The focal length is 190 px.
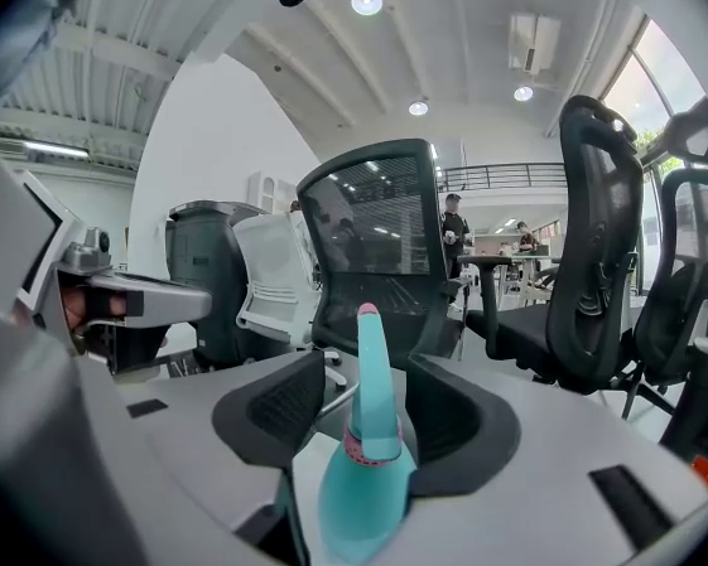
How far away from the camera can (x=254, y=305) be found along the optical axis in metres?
0.948

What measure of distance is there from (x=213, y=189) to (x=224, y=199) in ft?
0.583

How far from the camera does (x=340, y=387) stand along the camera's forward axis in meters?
1.067

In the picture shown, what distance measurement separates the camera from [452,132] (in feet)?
13.043

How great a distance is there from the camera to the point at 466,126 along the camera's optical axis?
12.152 ft

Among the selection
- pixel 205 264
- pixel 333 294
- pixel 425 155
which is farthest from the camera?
pixel 205 264

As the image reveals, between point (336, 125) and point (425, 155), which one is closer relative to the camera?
point (425, 155)

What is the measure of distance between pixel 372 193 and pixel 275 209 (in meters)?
2.421

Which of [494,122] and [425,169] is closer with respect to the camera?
[425,169]

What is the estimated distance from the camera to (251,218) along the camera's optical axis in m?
0.769

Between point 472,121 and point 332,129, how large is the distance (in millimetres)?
4626

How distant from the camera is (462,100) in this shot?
342.0 cm

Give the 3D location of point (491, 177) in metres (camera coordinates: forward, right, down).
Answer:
(3.744, 3.523, -2.660)

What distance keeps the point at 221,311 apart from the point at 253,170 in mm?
2271

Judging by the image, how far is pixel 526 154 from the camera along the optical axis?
310.6 cm

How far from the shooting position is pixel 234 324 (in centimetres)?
96.8

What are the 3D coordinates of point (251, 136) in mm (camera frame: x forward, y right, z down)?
(2117, -1515, -2062)
